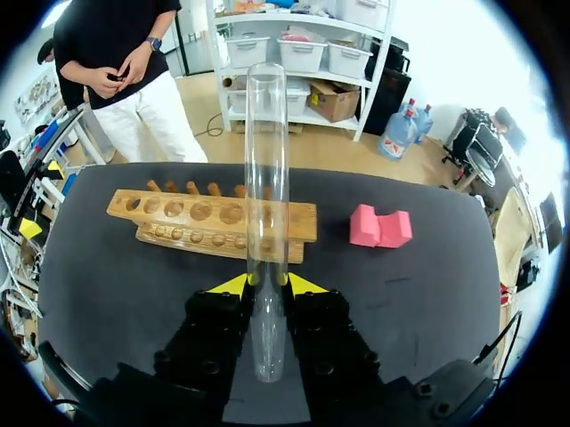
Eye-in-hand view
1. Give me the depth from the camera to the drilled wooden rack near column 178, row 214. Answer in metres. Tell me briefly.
0.164 metres, roughly.
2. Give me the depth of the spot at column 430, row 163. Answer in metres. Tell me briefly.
1.438 metres, roughly.
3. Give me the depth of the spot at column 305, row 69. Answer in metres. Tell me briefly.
0.983 metres, roughly.
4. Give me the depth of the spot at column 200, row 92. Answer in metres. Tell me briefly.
2.045 metres, roughly.
